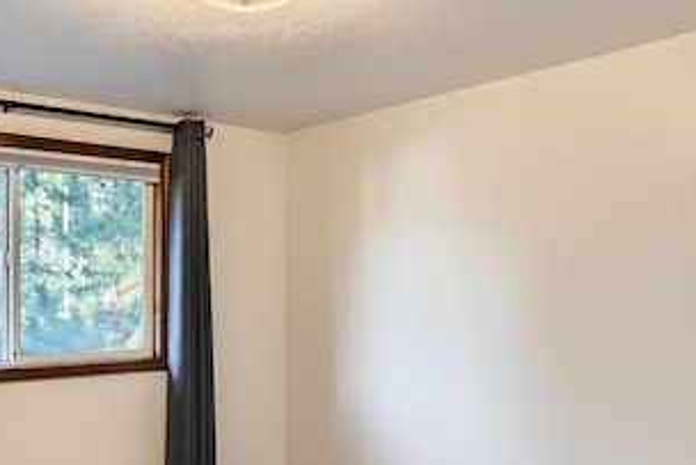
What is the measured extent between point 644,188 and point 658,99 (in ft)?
1.04

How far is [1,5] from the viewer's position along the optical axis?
229 centimetres

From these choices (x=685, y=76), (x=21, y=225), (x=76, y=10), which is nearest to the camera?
(x=76, y=10)

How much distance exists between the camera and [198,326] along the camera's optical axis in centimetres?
376

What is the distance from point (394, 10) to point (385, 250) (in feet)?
5.08

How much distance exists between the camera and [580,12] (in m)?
2.60

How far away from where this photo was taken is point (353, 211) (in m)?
4.02

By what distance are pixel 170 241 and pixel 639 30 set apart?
2254mm

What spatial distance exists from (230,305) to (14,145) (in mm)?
1442

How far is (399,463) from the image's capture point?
3684 millimetres

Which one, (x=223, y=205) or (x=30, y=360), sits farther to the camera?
(x=223, y=205)

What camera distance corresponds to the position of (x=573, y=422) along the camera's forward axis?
3.05 m

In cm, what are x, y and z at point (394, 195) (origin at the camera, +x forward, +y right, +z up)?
(381, 21, 17)

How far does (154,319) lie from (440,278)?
4.85 feet

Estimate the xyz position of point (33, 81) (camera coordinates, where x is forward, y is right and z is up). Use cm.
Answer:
(315, -137, 65)

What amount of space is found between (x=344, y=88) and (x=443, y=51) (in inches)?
24.1

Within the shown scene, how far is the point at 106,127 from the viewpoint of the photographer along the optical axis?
3639 mm

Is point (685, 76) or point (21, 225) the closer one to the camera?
point (685, 76)

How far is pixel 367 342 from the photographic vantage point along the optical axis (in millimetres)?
3896

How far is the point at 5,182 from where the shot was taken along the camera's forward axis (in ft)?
10.9

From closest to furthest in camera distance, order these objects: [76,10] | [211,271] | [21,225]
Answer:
1. [76,10]
2. [21,225]
3. [211,271]

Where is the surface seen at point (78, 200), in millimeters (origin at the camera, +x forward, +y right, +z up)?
(3594, -1343, 160)
